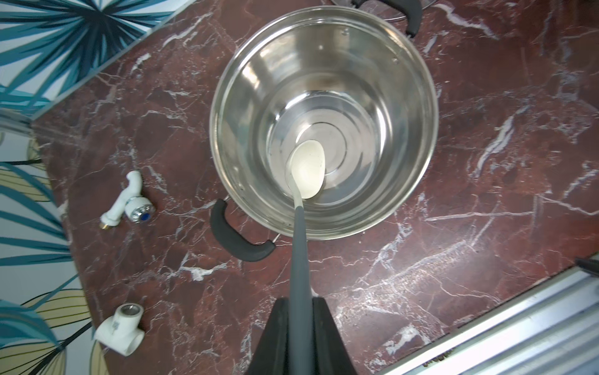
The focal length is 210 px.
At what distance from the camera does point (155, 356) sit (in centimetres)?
35.8

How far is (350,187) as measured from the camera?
0.340m

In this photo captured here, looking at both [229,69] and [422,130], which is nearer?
[422,130]

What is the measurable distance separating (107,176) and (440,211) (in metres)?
0.602

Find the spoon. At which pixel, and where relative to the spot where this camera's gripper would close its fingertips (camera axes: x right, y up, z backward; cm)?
(308, 168), offset (1.3, 7.4, -20.3)

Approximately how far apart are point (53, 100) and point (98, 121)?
0.501 ft

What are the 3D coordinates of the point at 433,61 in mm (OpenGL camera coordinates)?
(222, 194, -346)

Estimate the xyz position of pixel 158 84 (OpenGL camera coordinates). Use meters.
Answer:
(-0.282, 0.191, -0.419)

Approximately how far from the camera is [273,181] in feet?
1.143

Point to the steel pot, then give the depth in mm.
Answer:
(323, 122), 359 mm

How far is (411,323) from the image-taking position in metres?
0.308

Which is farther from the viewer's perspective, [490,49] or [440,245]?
[490,49]

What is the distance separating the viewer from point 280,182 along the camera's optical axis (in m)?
0.354

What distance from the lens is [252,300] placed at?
1.133ft

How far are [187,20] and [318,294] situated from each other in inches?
21.63

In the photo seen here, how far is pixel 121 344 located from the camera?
1.099ft

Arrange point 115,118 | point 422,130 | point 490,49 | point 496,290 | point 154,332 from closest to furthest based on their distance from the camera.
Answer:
point 422,130, point 496,290, point 490,49, point 154,332, point 115,118

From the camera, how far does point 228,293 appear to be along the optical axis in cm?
35.2

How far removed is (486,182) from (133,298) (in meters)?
0.614
